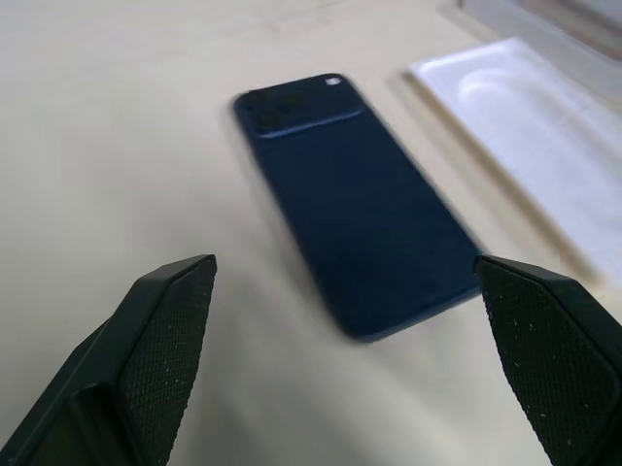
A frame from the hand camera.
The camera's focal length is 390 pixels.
How distant is the surface at (x=115, y=423) from the surface at (x=434, y=79)? Tell me briefly.
=> Close to 248mm.
which one is more distant the surface at (x=352, y=437) or the surface at (x=115, y=423)
Tell me briefly.
=> The surface at (x=352, y=437), I'd say.
The surface at (x=532, y=88) and the surface at (x=311, y=24): which of them is farther from the lens? Answer in a sentence.
=> The surface at (x=311, y=24) is deeper.
How far back from the lens is the surface at (x=434, y=79)? Tell me briefly.
=> Approximately 241mm.
What's the 3D distance the surface at (x=311, y=24) to the surface at (x=123, y=331)? Tell me briefly.
=> Straight line: 278mm.
